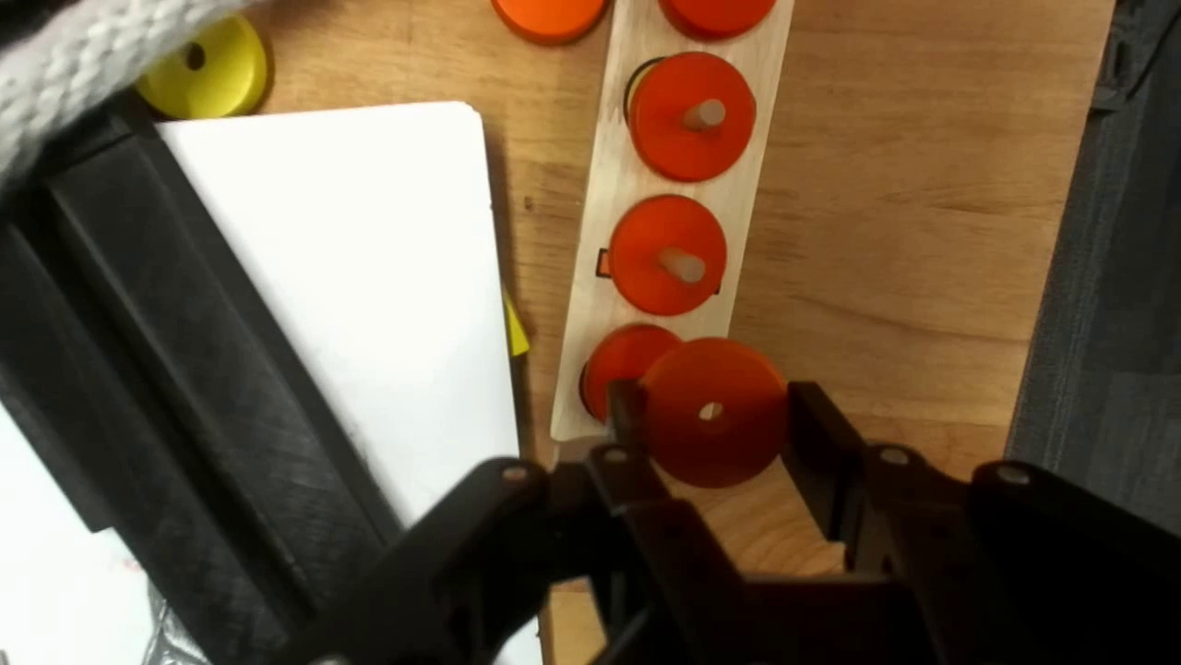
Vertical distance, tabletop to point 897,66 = 0.000 m
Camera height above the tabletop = 0.223 m
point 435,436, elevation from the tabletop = 0.022 m
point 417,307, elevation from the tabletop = 0.022 m
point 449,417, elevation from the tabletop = 0.022 m
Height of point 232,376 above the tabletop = 0.037 m
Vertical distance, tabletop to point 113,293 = 0.035 m
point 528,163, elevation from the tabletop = 0.000 m
